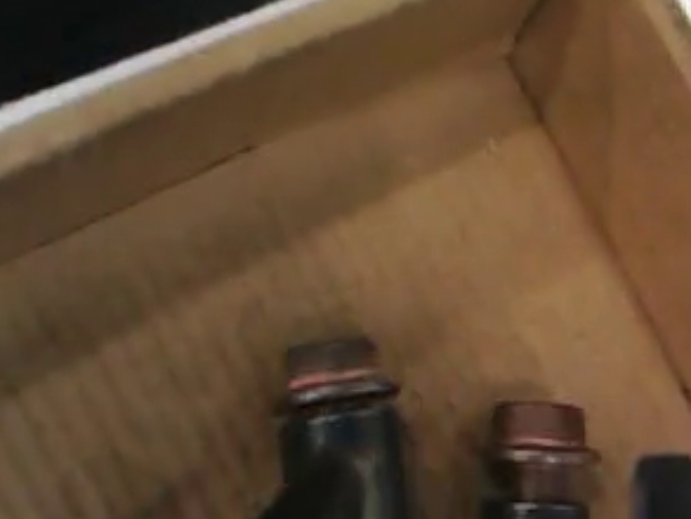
Looking through the camera, the surface at (510,230) is about 0.19 m away.
Looking through the camera, the surface at (619,357) is about 0.19 m away.
The distance separating the surface at (619,357) and the surface at (201,303) is roughly 0.07 m.
